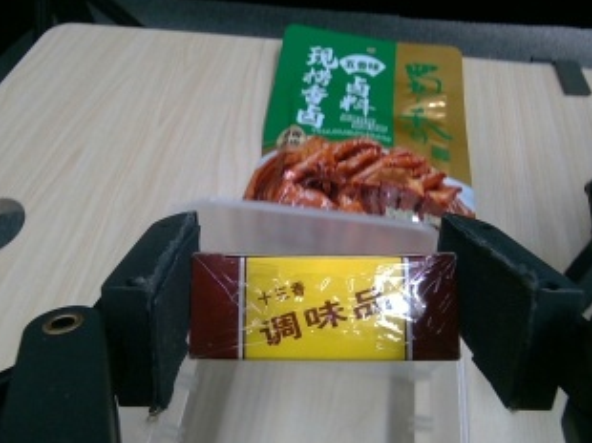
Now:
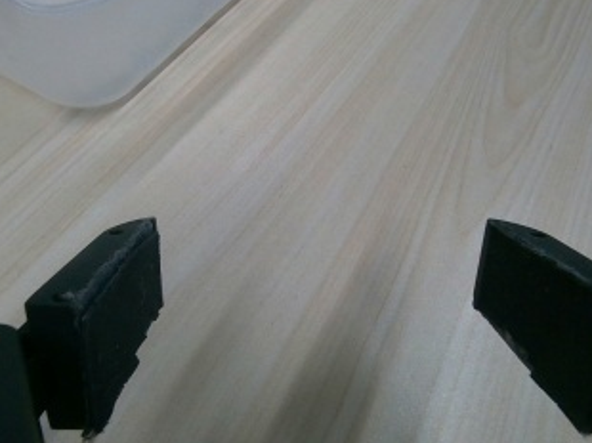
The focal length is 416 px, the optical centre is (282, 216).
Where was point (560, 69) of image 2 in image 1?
out of view
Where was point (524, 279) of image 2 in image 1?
on the gripper
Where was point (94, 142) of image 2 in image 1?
out of view
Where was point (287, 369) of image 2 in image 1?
out of view
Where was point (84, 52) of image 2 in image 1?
out of view
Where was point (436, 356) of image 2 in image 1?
out of view
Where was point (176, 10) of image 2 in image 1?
out of view
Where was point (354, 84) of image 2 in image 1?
out of view
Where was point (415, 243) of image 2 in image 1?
out of view
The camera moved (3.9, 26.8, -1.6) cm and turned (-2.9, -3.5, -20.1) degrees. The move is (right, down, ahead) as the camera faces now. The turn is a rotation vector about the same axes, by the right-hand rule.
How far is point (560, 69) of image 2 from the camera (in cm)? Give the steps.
Match in image 1: out of view, so can't triangulate
Depth ≈ 21.3 cm
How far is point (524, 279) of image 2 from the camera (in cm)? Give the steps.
Match in image 1: it moves with the camera, so can't triangulate
Depth ≈ 7.9 cm
